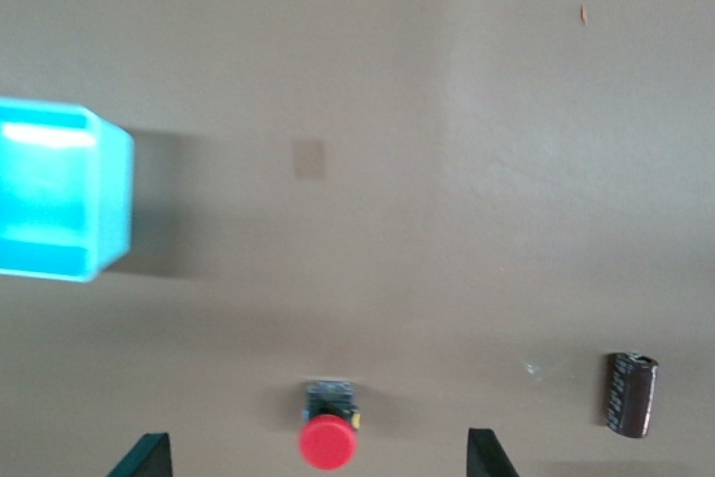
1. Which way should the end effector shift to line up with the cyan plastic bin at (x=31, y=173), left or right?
Confirmed: left.
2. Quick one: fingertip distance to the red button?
183 millimetres, roughly.
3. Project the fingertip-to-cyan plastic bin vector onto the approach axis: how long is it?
Approximately 222 millimetres.
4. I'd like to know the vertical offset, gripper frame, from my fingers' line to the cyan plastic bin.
Jog 104 millimetres up.
